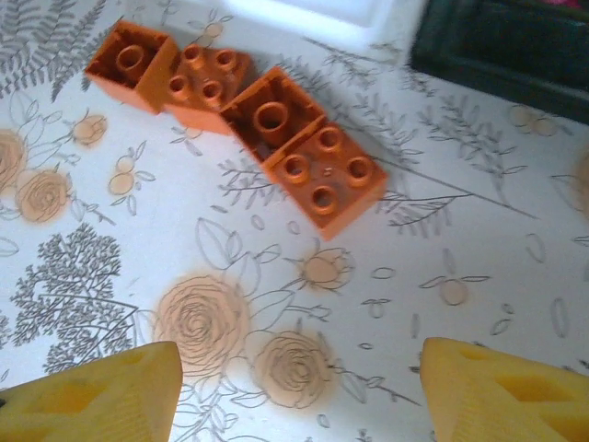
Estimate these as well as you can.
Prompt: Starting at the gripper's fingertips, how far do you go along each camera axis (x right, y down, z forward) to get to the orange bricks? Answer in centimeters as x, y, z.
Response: -0.9, -6.7, 4.5

